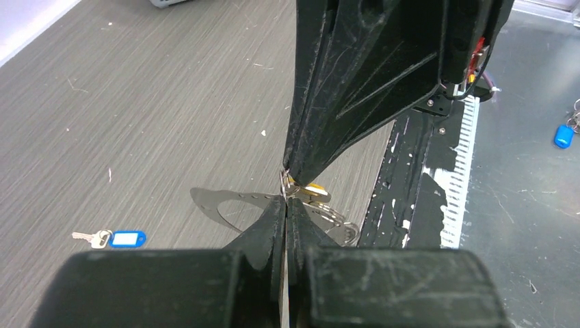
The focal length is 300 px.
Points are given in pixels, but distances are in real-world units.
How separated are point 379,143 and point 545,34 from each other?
46.3 cm

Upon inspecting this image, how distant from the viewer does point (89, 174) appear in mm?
442

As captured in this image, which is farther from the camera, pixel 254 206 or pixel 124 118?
pixel 124 118

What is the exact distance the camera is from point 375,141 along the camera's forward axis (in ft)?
1.554

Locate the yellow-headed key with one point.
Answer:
(316, 188)

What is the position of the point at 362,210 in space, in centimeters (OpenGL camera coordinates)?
(10.4, -6.3, -42.0)

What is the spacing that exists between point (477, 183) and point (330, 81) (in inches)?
16.92

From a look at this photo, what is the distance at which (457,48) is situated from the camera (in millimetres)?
114

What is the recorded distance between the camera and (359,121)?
13.8cm

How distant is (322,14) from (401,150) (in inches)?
15.74

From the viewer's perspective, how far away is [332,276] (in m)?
0.033

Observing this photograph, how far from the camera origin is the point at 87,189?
43.1cm

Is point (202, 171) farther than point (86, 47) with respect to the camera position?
No

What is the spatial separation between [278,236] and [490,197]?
1.475 ft

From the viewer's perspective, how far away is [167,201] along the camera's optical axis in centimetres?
42.3

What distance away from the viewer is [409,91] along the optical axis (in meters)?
0.137

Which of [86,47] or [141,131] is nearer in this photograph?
[141,131]

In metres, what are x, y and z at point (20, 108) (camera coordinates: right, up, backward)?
(-0.459, 0.098, -0.498)

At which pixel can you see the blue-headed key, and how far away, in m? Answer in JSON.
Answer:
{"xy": [128, 238], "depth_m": 0.394}
